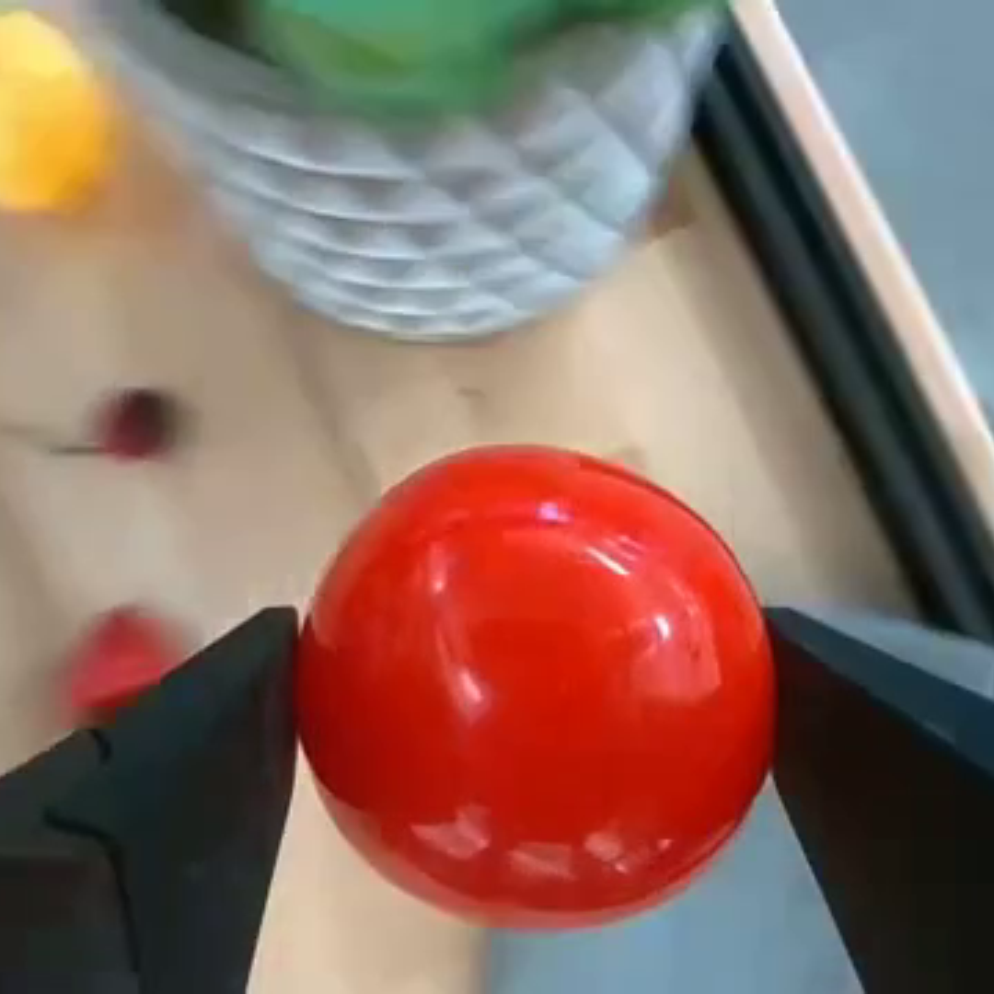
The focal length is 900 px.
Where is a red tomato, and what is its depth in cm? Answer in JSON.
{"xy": [534, 686], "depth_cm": 8.7}
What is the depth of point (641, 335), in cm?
26.4
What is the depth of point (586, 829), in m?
0.09
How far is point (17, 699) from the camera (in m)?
0.25
